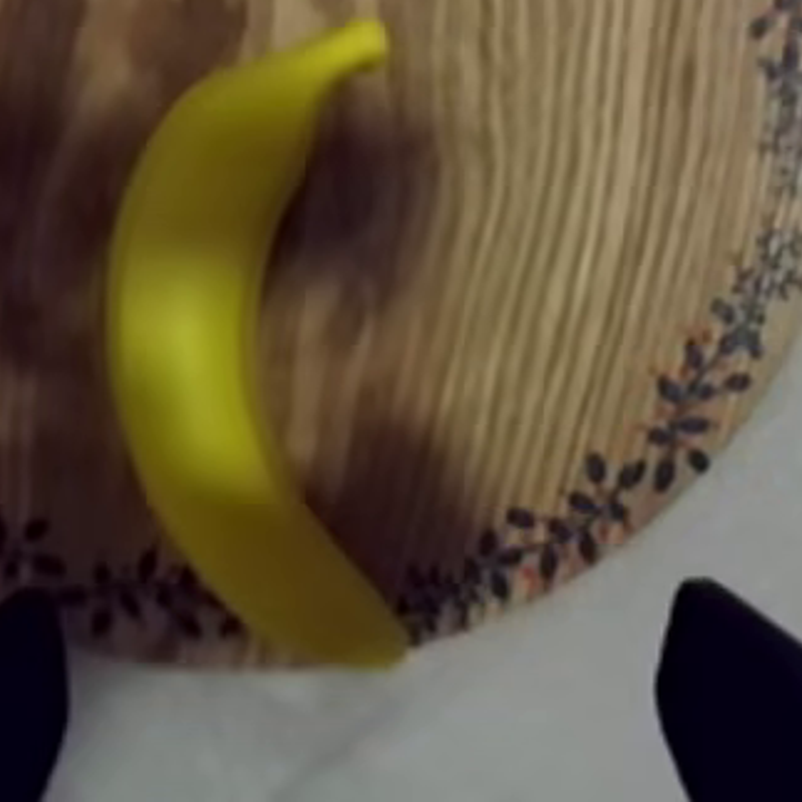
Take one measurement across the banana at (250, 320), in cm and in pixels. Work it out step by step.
Physical span ≈ 13.6 cm
Edge pixels: (242, 67), (261, 637)
Apparent span = √((261 - 242)² + (637 - 67)²) = 570 px
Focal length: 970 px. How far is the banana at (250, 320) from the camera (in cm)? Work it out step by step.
Distance from the camera = focal length × physical span / apparent span = 970 × 13.6 / 570 = 23.1 cm
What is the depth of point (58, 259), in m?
0.234
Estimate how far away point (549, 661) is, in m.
0.270
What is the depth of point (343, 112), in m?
0.233
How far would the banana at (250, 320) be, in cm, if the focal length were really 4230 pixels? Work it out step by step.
Distance from the camera = focal length × physical span / apparent span = 4230 × 13.6 / 570 = 100.9 cm
